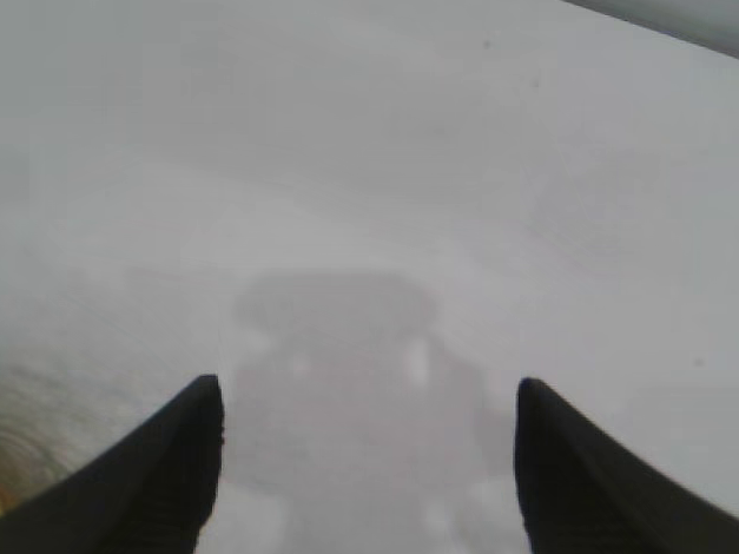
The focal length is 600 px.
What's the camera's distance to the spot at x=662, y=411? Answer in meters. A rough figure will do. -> Approximately 0.27 meters
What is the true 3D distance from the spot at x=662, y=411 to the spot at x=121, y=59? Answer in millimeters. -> Approximately 293 millimeters
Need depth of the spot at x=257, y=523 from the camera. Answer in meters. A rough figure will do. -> Approximately 0.25 meters
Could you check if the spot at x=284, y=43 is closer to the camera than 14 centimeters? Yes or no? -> No
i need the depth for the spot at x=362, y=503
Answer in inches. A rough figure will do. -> Approximately 10 inches
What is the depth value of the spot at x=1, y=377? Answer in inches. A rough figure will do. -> Approximately 10 inches
